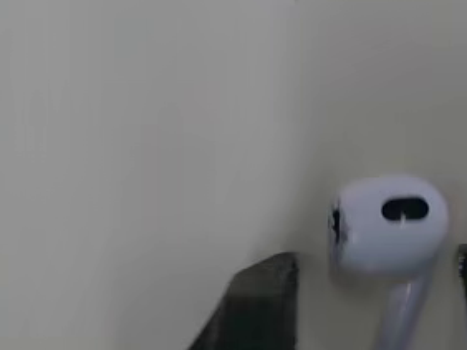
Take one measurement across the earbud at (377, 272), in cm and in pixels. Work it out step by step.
Real span ≈ 1.6 cm
Edges: (331, 257), (427, 289)
Span in pixels = √((427 - 331)² + (289 - 257)²) = 101 px
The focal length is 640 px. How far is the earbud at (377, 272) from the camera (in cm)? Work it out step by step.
Depth = focal length × real span / span in pixels = 640 × 1.6 / 101 = 10.1 cm
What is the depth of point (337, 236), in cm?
9.9
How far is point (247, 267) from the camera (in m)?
0.100
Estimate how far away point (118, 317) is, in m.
0.101
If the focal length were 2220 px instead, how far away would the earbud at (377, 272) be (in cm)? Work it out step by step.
Depth = focal length × real span / span in pixels = 2220 × 1.6 / 101 = 35.2 cm
